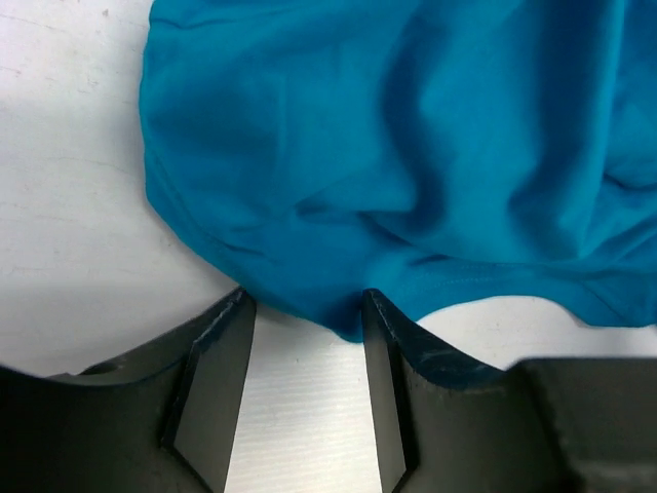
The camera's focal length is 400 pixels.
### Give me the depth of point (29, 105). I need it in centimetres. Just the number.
11

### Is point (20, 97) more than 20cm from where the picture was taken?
No.

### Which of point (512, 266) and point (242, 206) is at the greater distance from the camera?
point (512, 266)

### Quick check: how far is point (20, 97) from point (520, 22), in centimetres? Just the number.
15

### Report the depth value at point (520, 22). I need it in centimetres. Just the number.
12

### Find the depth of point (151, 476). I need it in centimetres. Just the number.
7

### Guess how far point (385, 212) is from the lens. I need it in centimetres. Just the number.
14

